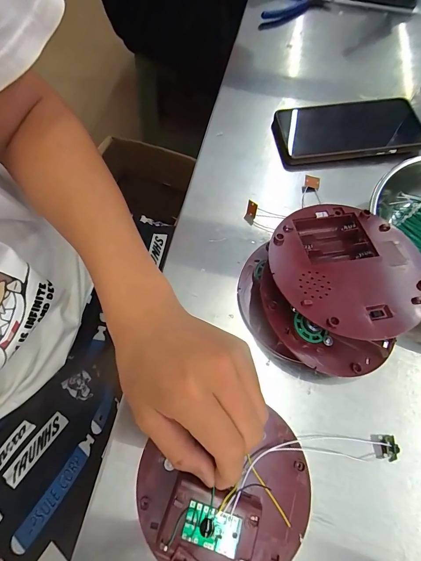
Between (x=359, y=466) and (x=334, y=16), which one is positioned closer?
(x=359, y=466)

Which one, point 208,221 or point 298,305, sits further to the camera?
point 208,221

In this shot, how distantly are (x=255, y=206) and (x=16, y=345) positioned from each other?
0.878ft

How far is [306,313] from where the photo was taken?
0.211 m

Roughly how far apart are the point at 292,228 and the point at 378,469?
0.644ft

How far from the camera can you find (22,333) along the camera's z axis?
29.3 centimetres

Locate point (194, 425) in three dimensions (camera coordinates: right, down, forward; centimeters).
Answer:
(-0.9, 8.2, 17.2)

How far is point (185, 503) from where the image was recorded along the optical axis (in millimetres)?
199

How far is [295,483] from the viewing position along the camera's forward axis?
0.717ft

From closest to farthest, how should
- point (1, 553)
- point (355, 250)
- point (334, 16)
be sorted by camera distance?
point (355, 250) → point (1, 553) → point (334, 16)

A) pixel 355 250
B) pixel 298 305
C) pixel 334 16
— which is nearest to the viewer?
pixel 298 305

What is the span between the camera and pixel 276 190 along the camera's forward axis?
32.6cm

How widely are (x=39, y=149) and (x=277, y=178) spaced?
0.759 ft

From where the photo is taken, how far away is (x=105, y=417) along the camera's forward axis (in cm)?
39.6

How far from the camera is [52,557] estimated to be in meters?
0.286

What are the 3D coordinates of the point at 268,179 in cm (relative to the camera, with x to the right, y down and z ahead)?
(6.4, -11.1, 33.2)

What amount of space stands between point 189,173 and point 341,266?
719 mm

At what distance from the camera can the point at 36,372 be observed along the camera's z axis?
0.338 metres

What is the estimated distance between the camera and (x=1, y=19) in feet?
0.613

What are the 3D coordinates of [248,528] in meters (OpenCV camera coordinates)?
(0.024, 0.160, 0.196)

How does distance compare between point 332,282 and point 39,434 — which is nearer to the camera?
point 332,282

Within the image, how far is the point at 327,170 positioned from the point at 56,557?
484 mm

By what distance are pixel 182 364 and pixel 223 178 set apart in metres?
0.224
